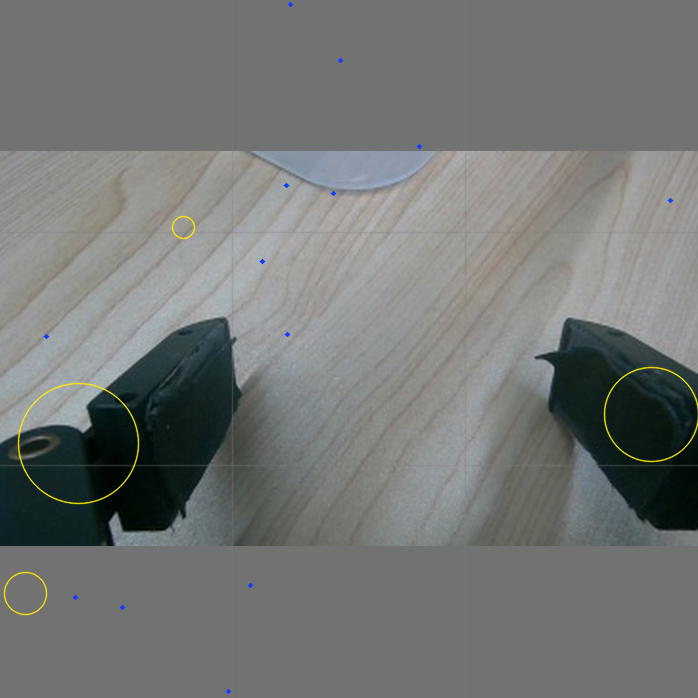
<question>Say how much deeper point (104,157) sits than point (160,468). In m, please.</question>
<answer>Approx. 0.074 metres</answer>
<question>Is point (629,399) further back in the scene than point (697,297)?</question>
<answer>No</answer>
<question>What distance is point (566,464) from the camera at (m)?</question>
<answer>Approx. 0.095 metres</answer>
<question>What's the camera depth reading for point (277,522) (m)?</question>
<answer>Approx. 0.091 metres</answer>
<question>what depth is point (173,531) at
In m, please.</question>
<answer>Approx. 0.091 metres</answer>
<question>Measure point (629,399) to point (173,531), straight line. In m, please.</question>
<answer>Approx. 0.094 metres</answer>
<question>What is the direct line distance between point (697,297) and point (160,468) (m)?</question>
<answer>Approx. 0.141 metres</answer>
